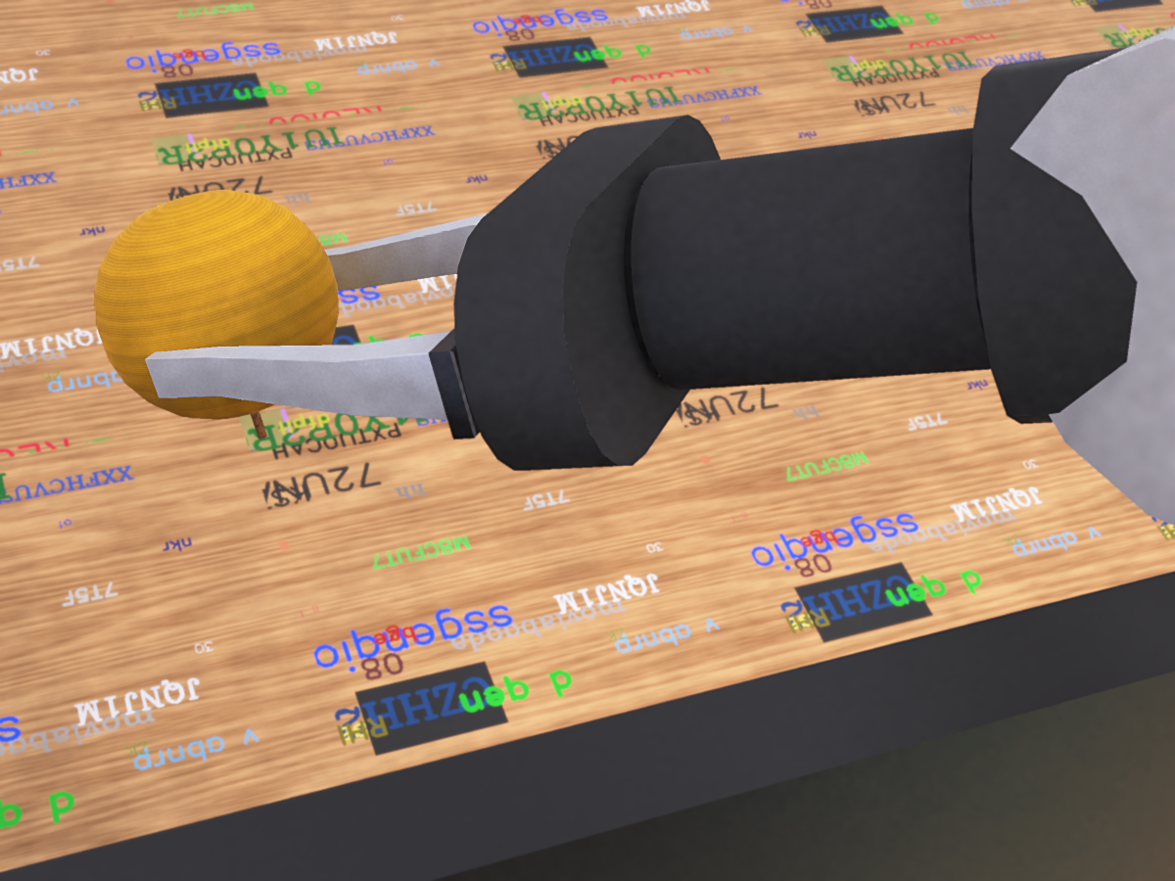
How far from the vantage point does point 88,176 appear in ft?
5.288

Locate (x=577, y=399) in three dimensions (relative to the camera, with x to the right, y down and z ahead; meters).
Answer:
(-0.002, -0.008, 0.340)

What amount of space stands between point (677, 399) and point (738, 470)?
1.097m

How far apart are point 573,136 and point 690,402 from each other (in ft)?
1.265

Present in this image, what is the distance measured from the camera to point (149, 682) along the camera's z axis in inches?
49.43

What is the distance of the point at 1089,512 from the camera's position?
1510mm

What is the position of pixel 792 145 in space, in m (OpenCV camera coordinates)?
(0.223, -0.322, 1.804)

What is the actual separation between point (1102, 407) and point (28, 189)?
1431mm

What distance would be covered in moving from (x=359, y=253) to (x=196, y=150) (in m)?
1.274

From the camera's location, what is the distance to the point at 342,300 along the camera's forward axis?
1551mm

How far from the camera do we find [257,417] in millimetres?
448

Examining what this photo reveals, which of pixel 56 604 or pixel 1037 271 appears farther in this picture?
pixel 56 604

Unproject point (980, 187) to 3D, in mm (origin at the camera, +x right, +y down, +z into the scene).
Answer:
(76, -49, 320)

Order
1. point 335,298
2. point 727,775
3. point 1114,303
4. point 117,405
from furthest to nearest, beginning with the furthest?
point 117,405
point 335,298
point 1114,303
point 727,775

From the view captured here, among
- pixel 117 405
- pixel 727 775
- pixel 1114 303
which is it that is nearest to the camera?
pixel 727 775

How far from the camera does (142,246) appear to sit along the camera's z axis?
0.411m

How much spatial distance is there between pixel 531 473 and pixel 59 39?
0.741m

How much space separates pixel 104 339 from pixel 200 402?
0.030 meters

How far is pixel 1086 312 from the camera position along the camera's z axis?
316mm

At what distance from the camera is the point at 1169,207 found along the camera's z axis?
0.297 meters

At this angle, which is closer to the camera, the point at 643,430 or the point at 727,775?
the point at 727,775

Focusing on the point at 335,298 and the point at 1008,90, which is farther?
the point at 335,298

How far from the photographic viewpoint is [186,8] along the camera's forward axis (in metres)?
1.809
